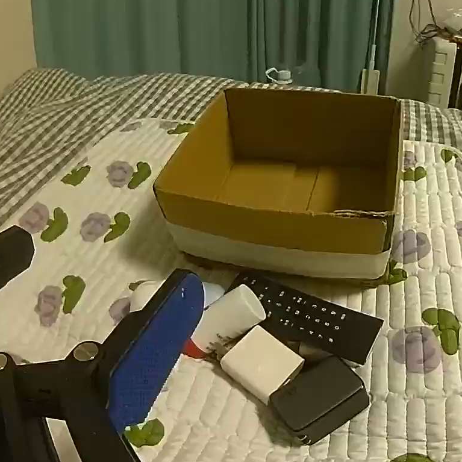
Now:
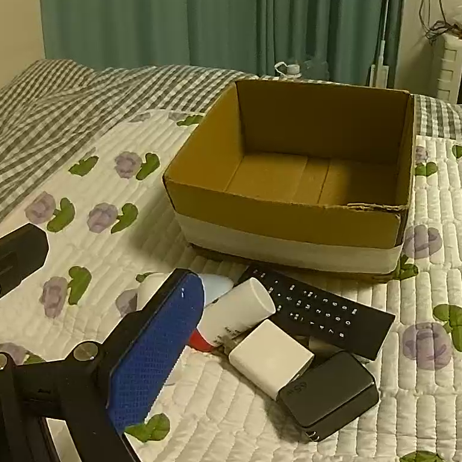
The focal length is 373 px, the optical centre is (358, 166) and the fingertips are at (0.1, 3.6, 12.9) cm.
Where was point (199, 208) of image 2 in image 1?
[190, 217]
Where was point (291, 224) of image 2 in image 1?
[280, 232]
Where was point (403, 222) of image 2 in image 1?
[390, 228]
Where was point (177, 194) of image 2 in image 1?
[168, 203]
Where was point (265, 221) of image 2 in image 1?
[255, 230]
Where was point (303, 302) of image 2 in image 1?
[293, 308]
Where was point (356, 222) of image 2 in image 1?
[344, 228]
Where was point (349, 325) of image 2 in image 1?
[338, 330]
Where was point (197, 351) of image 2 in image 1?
[190, 357]
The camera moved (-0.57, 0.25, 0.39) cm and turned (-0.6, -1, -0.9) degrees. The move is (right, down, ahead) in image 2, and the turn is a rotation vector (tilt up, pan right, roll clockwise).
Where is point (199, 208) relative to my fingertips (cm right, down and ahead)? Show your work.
Same point in image 1: (190, 217)
Lens distortion: too large to triangulate
Depth ≈ 30.3 cm
Right of the camera ≈ -13.9 cm
Down from the camera ≈ 3.7 cm
Offset = (right, down, depth) - fingertips = (-13.9, 3.7, 30.3) - (0.1, 3.6, 12.9) = (-14.0, 0.1, 17.4) cm
Between the fingers? no
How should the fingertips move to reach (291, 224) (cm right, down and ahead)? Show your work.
Same point in image 1: (280, 232)
Lens distortion: small
With the camera's turn undone = (280, 232) rotated by (0.6, 1, 0.9) degrees = (286, 227)
Shift in x = 286 - 291 = -5 px, too small to triangulate
Depth ≈ 29.8 cm
Right of the camera ≈ -5.5 cm
Down from the camera ≈ 4.8 cm
Offset = (right, down, depth) - fingertips = (-5.5, 4.8, 29.8) - (0.1, 3.6, 12.9) = (-5.6, 1.2, 16.9) cm
Between the fingers? no
